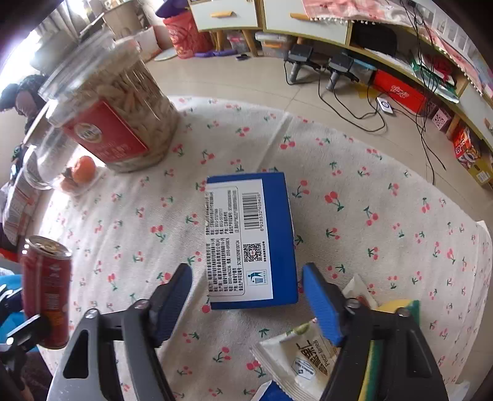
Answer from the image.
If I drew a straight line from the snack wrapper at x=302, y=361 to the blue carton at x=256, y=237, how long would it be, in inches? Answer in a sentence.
The estimated distance from the blue carton at x=256, y=237 to the snack wrapper at x=302, y=361 is 3.6 in.
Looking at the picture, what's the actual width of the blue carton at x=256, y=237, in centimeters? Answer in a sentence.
The true width of the blue carton at x=256, y=237 is 5.5 cm.
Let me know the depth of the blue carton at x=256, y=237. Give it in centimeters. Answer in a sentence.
The camera is separated from the blue carton at x=256, y=237 by 11.7 cm.
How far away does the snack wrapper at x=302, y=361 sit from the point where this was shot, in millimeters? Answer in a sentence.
From the viewpoint of this photo, the snack wrapper at x=302, y=361 is 98 mm away.
